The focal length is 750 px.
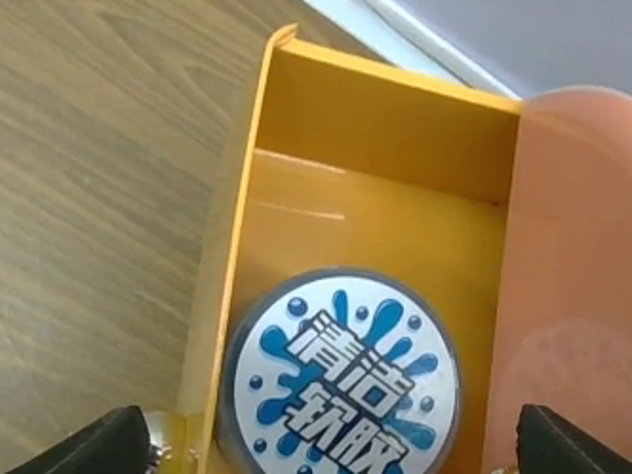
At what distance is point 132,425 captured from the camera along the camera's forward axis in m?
0.139

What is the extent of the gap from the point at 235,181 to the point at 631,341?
0.330 ft

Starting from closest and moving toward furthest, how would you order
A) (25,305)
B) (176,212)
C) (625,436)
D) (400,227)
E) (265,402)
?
(625,436)
(265,402)
(400,227)
(25,305)
(176,212)

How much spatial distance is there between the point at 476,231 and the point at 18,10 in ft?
0.764

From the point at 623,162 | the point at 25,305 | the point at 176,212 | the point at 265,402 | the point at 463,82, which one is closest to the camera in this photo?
the point at 623,162

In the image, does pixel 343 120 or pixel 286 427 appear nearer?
pixel 286 427

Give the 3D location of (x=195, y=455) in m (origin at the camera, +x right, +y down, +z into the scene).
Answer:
(-0.029, 0.052, 0.176)

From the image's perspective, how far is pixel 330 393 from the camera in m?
0.185

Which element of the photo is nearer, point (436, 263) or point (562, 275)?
point (562, 275)

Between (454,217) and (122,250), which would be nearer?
(454,217)

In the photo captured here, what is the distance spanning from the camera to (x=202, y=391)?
7.22 inches

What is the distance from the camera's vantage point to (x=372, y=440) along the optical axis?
18.5 cm

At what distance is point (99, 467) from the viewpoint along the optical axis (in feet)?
0.395

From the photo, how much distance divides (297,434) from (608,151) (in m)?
0.098

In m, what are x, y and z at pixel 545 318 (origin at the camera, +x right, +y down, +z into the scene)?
(0.053, 0.019, 0.169)

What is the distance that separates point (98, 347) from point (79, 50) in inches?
5.40

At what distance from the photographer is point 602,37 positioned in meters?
0.354

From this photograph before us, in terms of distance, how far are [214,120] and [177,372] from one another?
0.121m

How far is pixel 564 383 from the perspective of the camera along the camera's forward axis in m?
0.157

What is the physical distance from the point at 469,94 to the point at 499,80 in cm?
22.0

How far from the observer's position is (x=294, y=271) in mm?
257

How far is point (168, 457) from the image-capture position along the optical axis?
0.194m

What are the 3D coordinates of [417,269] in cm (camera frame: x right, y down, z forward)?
(3.7, 1.2, 27.0)
